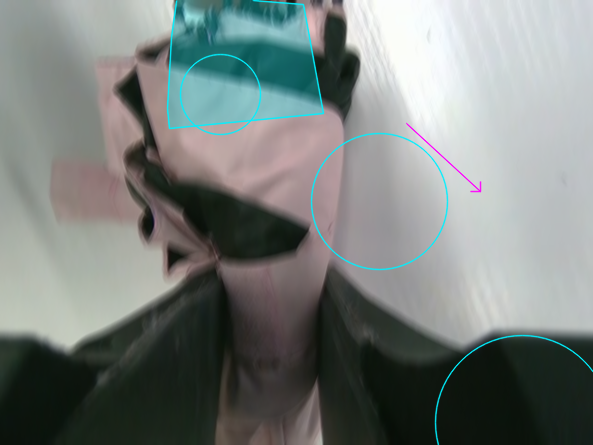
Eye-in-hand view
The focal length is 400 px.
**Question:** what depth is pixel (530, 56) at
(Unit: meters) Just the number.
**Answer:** 0.145

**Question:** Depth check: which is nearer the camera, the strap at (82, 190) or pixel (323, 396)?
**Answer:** pixel (323, 396)

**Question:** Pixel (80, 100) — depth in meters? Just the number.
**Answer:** 0.177

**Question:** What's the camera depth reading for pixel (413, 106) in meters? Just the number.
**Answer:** 0.155

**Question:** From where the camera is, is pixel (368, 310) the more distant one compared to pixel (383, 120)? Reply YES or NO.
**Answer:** NO

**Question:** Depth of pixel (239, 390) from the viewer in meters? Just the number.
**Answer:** 0.124

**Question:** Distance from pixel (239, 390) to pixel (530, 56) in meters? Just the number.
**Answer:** 0.152

